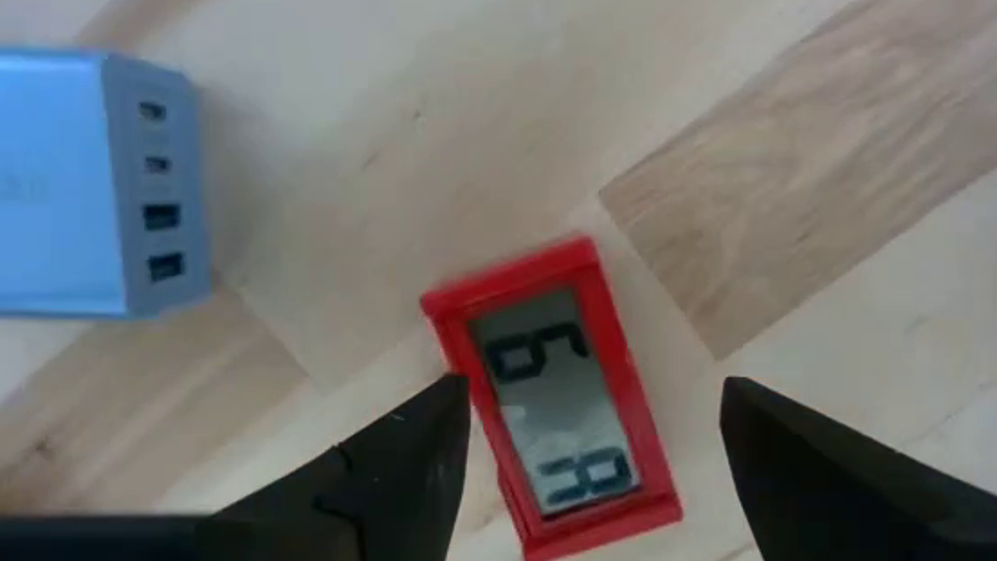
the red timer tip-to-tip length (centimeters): 6.1
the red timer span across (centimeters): 3.3
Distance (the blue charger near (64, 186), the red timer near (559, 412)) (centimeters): 9.2
